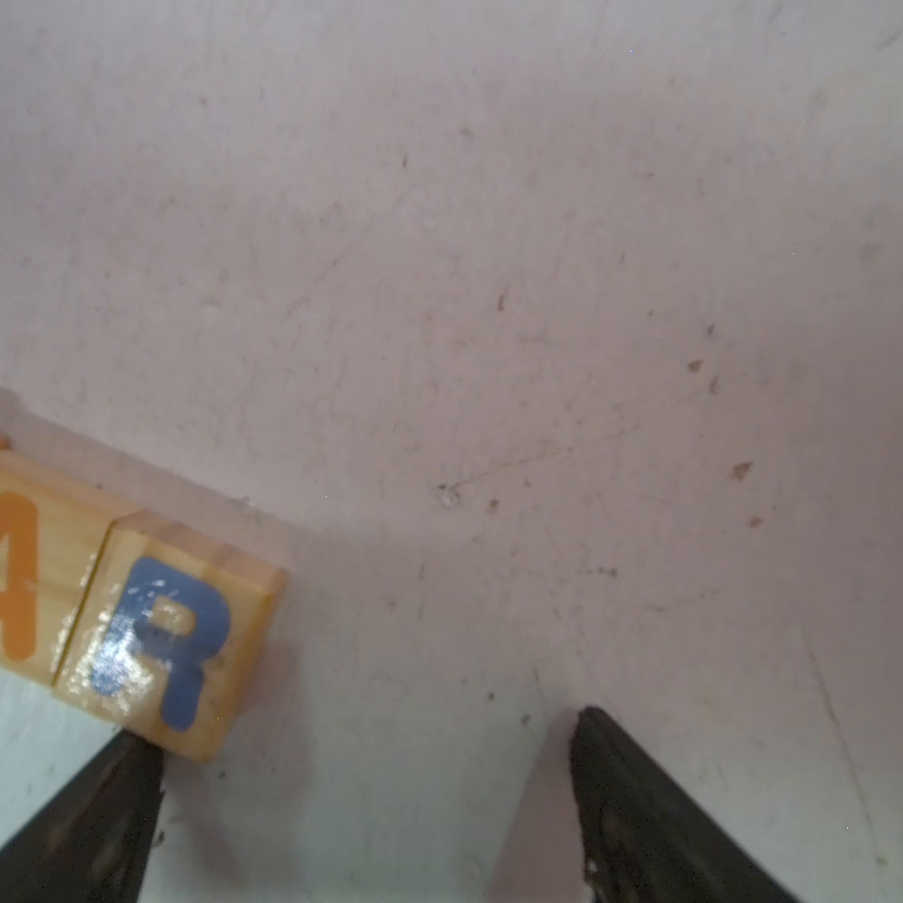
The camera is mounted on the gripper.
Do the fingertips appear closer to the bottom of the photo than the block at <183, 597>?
yes

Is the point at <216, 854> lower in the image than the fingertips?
yes

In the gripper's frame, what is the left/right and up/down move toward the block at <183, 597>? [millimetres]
35 millimetres left; 27 millimetres up

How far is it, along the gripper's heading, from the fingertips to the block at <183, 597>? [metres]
approximately 0.005 metres

